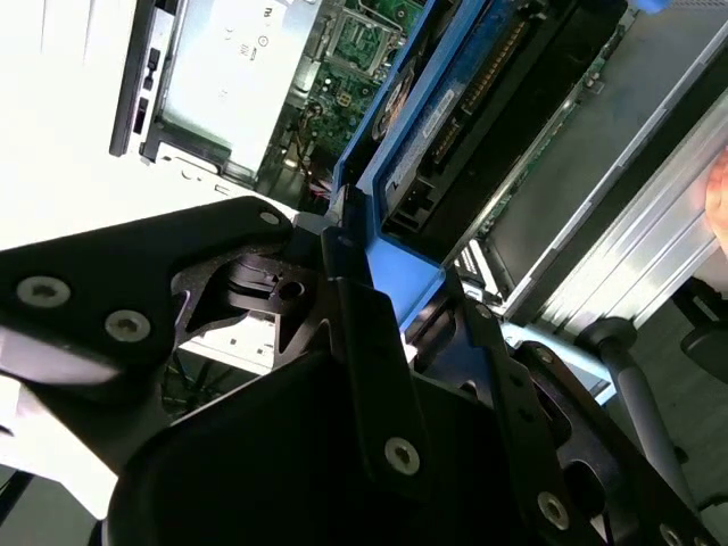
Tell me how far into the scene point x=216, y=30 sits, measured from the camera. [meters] 0.290 m from the camera.
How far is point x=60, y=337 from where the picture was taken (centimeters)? About 6.1 cm from the camera.
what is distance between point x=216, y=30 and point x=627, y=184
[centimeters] ~30.5 cm
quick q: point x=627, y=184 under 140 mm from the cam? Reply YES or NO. NO
